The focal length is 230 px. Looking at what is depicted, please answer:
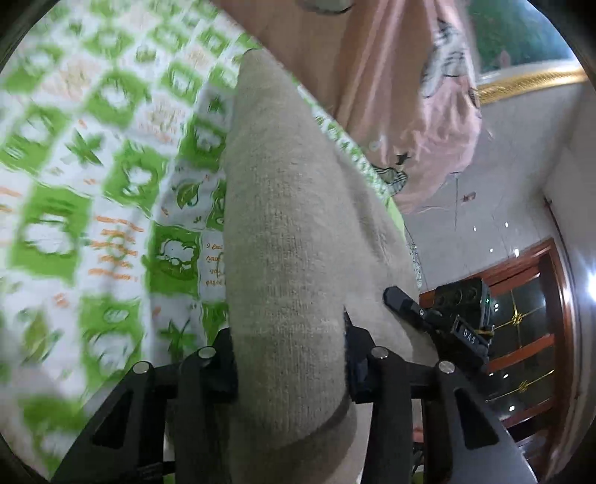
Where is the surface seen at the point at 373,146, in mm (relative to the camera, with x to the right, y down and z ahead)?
(167, -215, 425)

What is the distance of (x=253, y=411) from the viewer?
0.06 metres

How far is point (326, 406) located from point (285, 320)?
0.03 meters

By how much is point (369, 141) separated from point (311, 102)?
0.573ft

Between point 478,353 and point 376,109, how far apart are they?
39.9cm

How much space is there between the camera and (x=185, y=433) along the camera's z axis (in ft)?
0.13

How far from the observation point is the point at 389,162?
47.8cm

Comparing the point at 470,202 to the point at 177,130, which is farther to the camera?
the point at 470,202

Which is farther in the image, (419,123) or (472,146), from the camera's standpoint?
(472,146)

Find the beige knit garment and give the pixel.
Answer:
(291,238)

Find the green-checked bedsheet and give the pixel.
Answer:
[112,209]

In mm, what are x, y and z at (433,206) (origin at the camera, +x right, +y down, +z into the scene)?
(824, -256, 1167)

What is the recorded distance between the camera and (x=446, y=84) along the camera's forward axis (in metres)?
0.32

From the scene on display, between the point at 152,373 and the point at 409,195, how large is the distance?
74.0 centimetres

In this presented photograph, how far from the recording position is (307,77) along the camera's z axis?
268 mm

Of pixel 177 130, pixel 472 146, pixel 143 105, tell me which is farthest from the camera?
pixel 472 146

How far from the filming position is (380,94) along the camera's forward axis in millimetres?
311

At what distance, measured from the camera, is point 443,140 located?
0.46 meters

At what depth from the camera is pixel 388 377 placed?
0.204 feet
